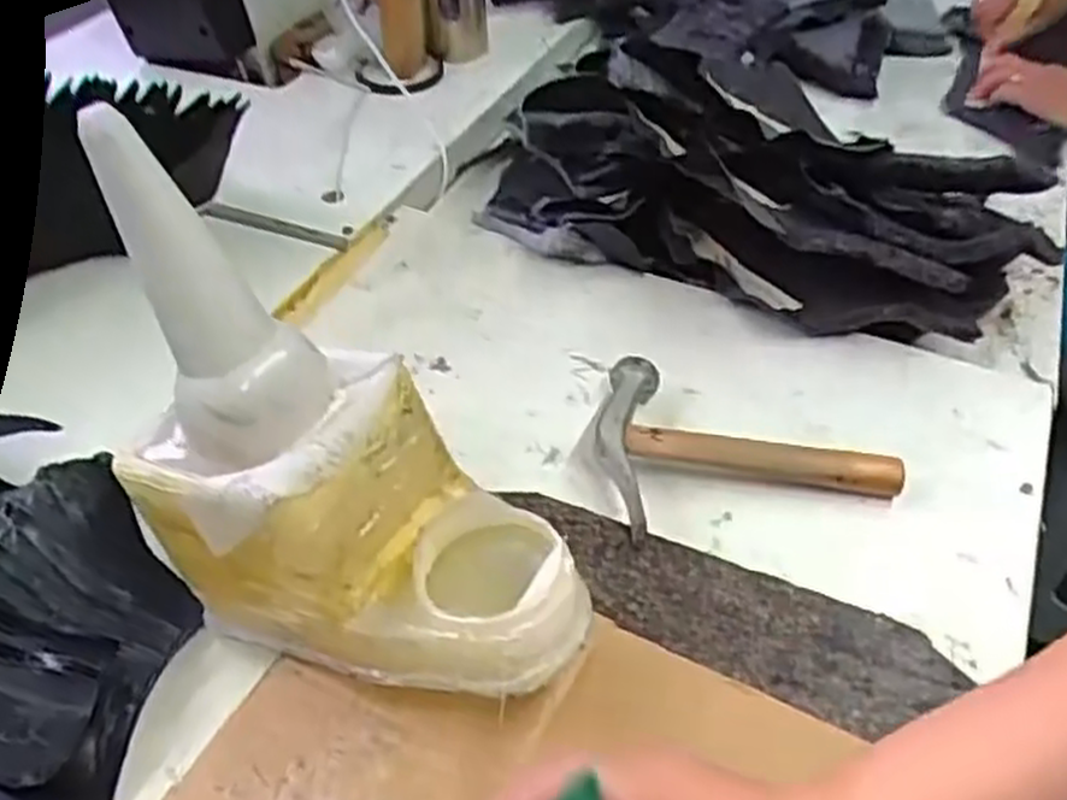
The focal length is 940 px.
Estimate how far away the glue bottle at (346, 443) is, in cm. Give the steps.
Opposite edges: (77, 117), (563, 664)
Physical span: about 32.2 cm
Span in pixels = sqrt((563 - 77)^2 + (664 - 117)^2) = 732 px
Depth = focal length * physical span / span in pixels = 940 * 32.2 / 732 = 41.3 cm
